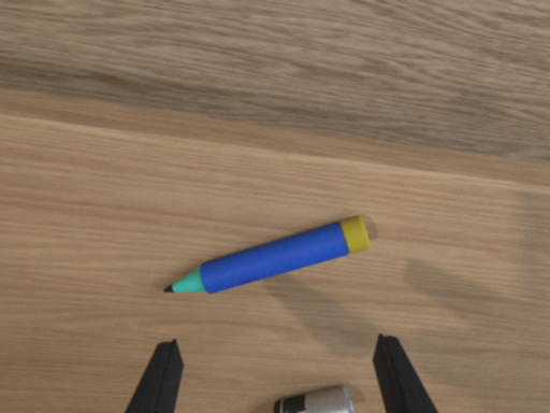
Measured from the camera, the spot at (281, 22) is 658 millimeters away.
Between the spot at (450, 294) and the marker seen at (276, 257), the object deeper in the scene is the spot at (450, 294).
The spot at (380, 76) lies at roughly 722 millimeters from the camera.
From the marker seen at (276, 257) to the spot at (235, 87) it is 640 millimeters.
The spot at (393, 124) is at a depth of 783 millimeters.
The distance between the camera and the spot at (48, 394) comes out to 234 millimeters.
